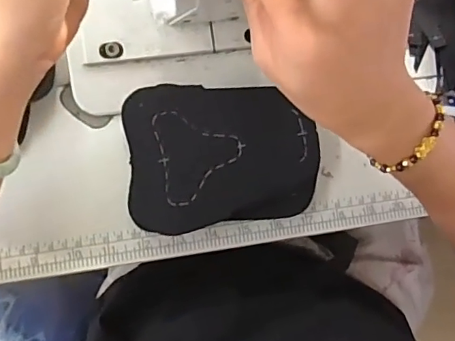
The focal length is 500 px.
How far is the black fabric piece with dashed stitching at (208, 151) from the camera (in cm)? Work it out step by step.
Opposite edges: (129, 160), (319, 160)
True size ≈ 14.6 cm
Apparent size = 319 - 129 = 190 px
Depth = focal length × true size / apparent size = 500 × 14.6 / 190 = 38.4 cm
